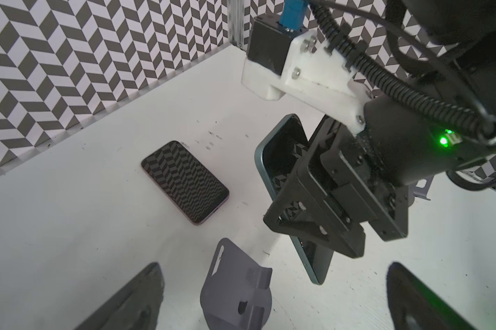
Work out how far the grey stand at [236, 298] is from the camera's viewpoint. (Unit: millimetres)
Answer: Depth: 229mm.
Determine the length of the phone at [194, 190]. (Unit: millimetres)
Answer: Probably 147mm.
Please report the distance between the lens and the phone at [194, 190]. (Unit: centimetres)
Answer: Approximately 37.2cm.
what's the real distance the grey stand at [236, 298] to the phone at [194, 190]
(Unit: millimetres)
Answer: It comes to 181mm.
